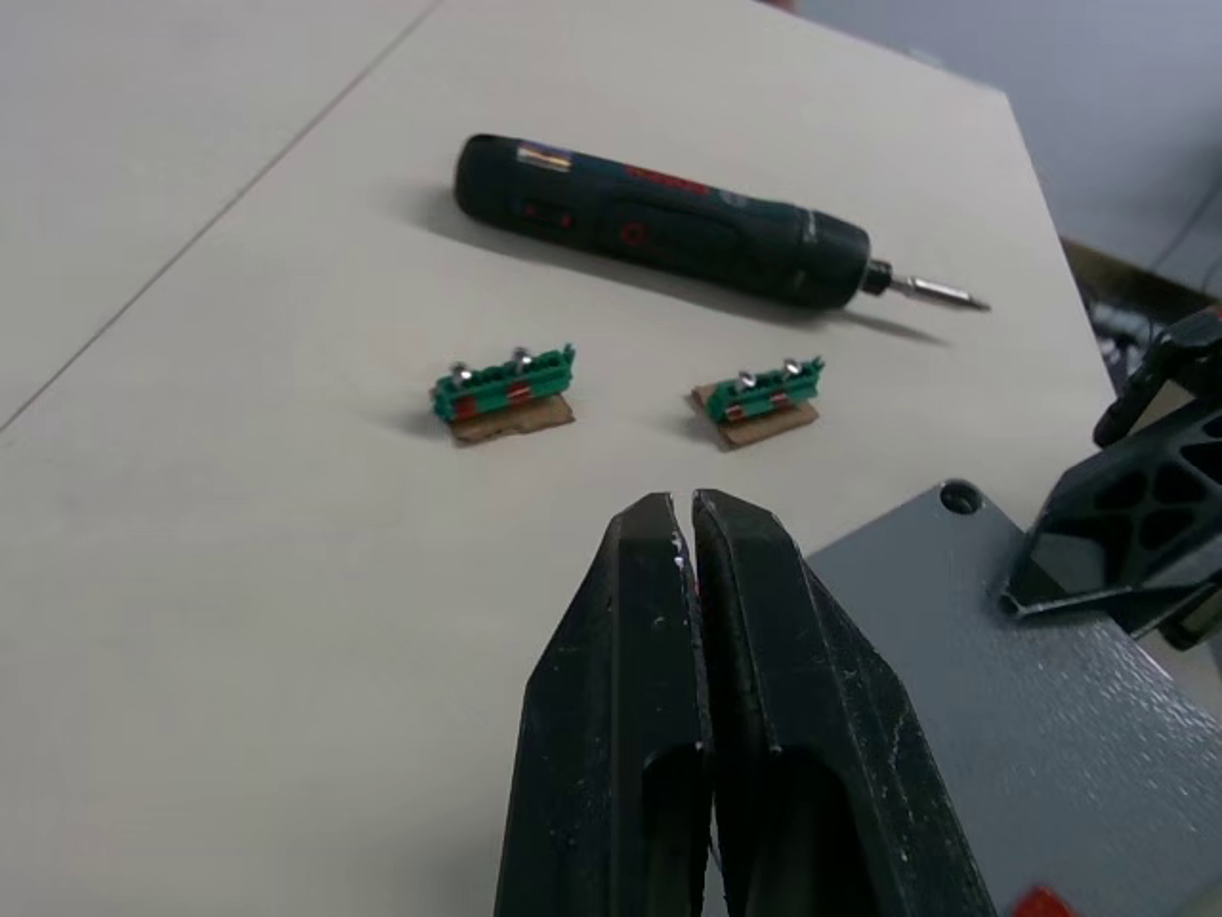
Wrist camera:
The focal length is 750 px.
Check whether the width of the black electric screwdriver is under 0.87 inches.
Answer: no
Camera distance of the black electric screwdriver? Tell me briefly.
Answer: Looks like 12.2 inches.
